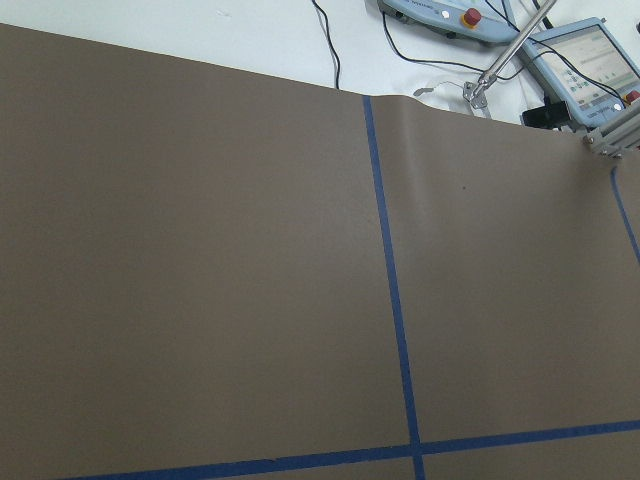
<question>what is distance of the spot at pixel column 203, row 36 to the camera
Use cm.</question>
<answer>Approximately 64.5 centimeters</answer>
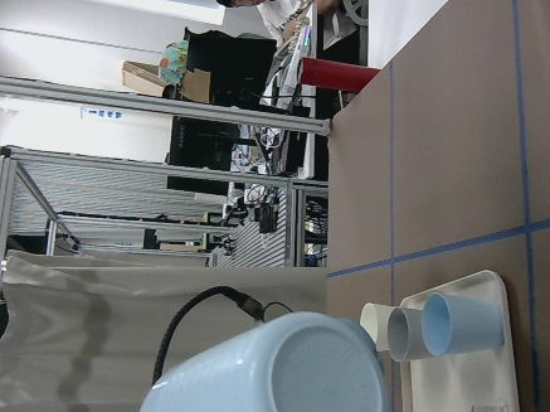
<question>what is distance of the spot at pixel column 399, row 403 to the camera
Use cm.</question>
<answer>Approximately 98.0 centimeters</answer>
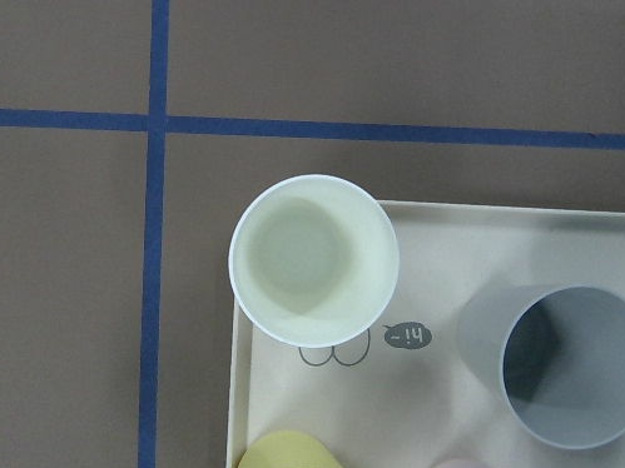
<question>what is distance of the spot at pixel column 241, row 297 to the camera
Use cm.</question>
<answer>Approximately 25.8 centimeters</answer>
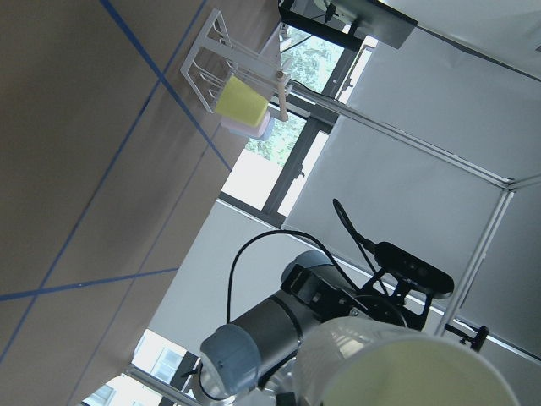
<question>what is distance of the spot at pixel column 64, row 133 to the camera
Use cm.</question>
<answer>Approximately 49.5 centimeters</answer>
